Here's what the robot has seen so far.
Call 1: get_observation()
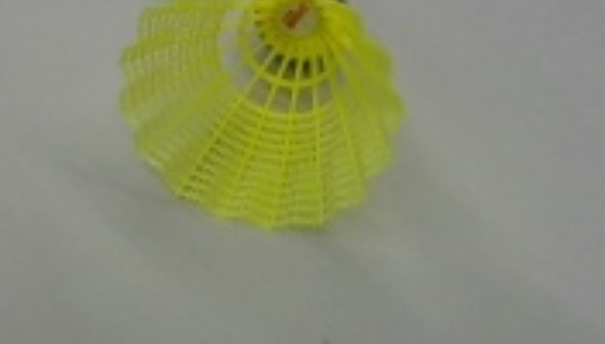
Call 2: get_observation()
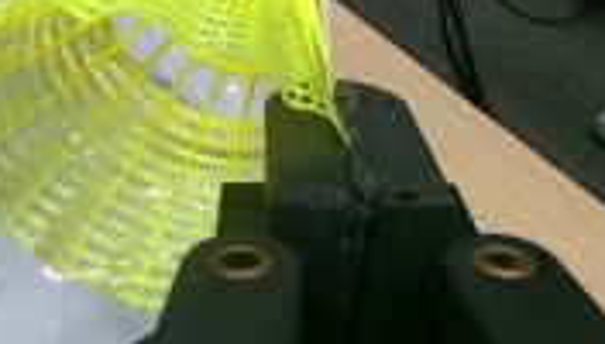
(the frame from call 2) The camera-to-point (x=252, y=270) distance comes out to 7.2 cm.
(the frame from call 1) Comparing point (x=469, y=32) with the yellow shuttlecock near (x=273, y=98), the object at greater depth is point (x=469, y=32).
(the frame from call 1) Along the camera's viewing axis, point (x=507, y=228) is 19.3 cm out.
